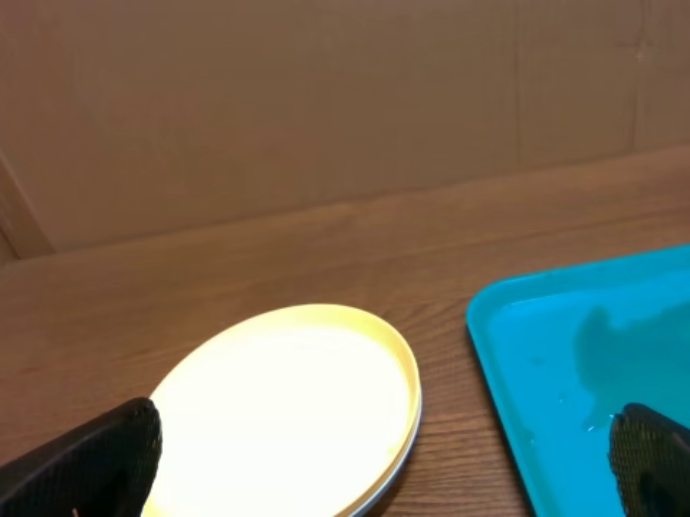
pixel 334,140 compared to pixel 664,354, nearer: Pixel 664,354
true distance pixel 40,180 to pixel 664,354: 71.8 cm
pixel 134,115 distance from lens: 58.8 cm
